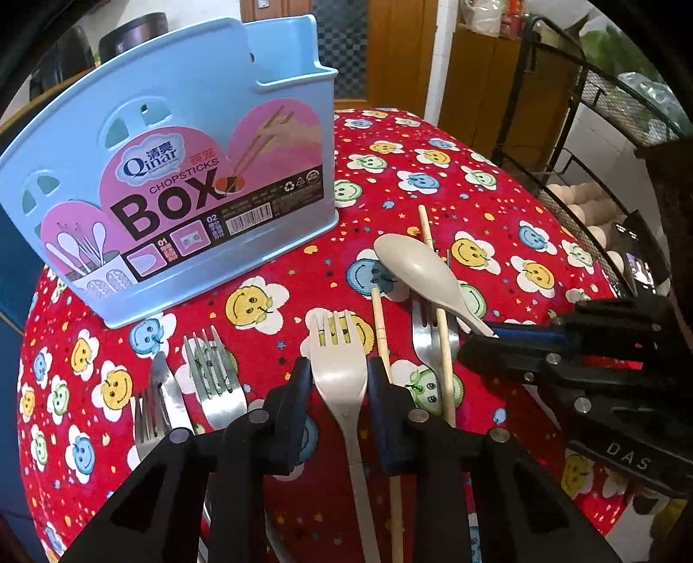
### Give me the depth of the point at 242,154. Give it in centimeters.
The estimated depth of the point at 242,154 from the camera is 10.5 centimeters.

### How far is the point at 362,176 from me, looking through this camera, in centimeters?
The range from the camera to the point at 362,176 is 21.9 centimeters.

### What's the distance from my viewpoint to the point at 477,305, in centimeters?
Relative to the camera, the point at 477,305 sits at a depth of 14.6 centimeters.

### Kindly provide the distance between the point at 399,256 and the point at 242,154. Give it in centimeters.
Taking depth into account, the point at 399,256 and the point at 242,154 are 9.1 centimeters apart.

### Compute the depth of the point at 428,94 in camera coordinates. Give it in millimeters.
Relative to the camera, the point at 428,94 sits at a depth of 1018 millimeters.

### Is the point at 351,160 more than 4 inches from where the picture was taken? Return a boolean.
true

